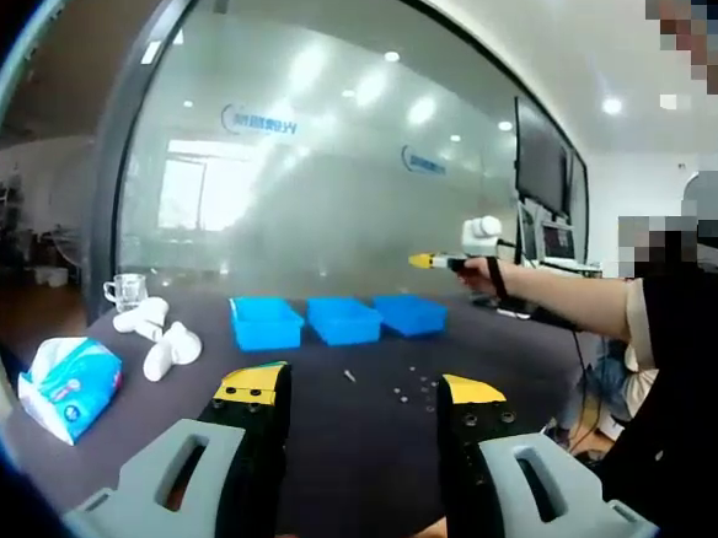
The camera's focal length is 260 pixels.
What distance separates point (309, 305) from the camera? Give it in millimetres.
Its depth is about 618 mm.

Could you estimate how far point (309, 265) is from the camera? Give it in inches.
Around 31 in.

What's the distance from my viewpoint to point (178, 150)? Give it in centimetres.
The depth is 57 cm.

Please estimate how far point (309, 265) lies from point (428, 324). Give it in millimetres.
Estimated: 401 mm.

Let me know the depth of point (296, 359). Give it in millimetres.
I'd say 441 mm.

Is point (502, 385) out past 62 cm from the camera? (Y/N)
N

